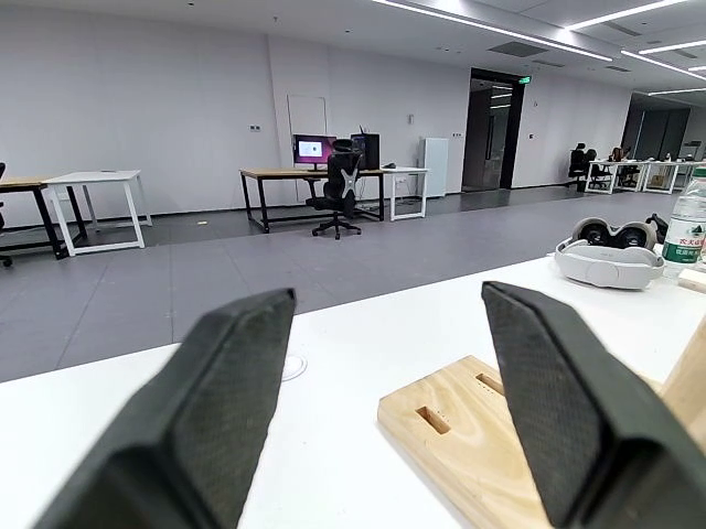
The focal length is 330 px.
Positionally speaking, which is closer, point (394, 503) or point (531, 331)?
point (531, 331)

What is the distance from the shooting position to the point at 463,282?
709 mm

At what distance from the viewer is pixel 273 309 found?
0.276 ft

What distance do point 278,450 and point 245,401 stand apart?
0.27 meters

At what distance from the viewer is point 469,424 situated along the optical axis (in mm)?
292

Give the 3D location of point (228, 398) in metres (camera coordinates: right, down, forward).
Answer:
(-0.028, 0.023, 0.064)

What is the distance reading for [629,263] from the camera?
682mm

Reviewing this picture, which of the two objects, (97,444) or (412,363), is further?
(412,363)

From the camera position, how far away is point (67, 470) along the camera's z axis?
282mm

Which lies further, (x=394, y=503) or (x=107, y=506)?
(x=394, y=503)

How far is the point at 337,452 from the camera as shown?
0.991 ft

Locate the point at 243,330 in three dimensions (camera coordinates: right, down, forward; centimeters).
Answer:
(-2.7, 1.0, 7.0)

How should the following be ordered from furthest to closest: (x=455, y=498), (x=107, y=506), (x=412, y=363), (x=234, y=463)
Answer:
(x=412, y=363) > (x=455, y=498) > (x=234, y=463) > (x=107, y=506)

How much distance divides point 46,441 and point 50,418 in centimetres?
3.4

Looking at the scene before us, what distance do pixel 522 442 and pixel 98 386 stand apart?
0.46 meters

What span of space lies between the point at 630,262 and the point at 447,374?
570 millimetres

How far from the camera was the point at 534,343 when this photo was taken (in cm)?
7.0

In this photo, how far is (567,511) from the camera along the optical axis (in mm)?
60

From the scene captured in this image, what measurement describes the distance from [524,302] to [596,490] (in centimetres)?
3.7

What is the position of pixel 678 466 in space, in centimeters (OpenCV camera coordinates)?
(4.1, 2.5, 4.4)

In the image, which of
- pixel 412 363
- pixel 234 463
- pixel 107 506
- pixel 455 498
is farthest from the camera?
pixel 412 363

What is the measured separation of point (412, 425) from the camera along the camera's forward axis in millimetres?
294

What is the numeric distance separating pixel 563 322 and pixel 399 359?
38.8 cm
